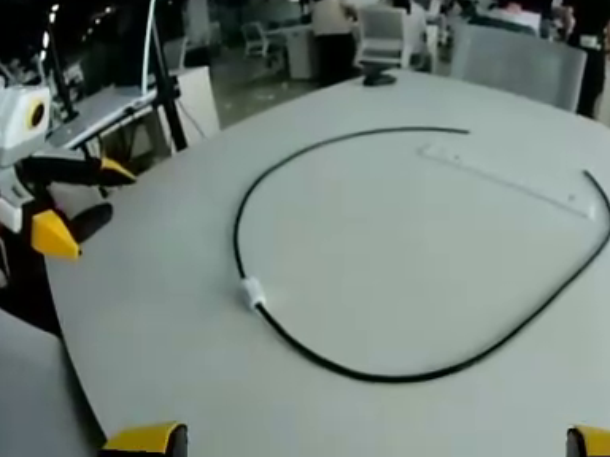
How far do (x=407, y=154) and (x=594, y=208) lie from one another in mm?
319

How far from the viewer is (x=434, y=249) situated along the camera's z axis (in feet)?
1.14

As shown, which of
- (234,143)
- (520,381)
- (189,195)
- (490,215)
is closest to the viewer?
(520,381)

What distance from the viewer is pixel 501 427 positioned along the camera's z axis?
186mm

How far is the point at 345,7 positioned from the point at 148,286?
3.48m

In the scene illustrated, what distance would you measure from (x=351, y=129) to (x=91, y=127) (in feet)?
1.70

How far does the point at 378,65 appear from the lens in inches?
100.71

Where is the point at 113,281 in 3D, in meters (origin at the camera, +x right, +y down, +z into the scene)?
(-0.259, 0.061, 0.396)

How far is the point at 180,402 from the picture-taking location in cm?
25.1

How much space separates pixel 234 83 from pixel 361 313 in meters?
4.71

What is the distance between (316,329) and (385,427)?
0.358 ft

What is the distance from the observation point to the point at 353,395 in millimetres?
236

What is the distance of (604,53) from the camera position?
63.66 inches

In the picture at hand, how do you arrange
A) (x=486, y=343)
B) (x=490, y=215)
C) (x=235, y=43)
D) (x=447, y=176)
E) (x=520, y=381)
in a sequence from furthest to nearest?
(x=235, y=43), (x=447, y=176), (x=490, y=215), (x=486, y=343), (x=520, y=381)

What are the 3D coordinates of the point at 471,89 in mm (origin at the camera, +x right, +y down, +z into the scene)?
(475, -436, 868)

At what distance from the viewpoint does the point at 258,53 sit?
14.251 feet

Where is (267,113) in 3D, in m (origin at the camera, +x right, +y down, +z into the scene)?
(-0.099, -0.287, 0.809)

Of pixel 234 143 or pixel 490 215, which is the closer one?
pixel 490 215

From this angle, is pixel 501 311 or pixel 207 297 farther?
pixel 207 297

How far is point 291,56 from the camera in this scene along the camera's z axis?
151.76 inches

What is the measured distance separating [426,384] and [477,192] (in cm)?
30.2

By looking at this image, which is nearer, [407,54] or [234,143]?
[234,143]

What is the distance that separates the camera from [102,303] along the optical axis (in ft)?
1.20
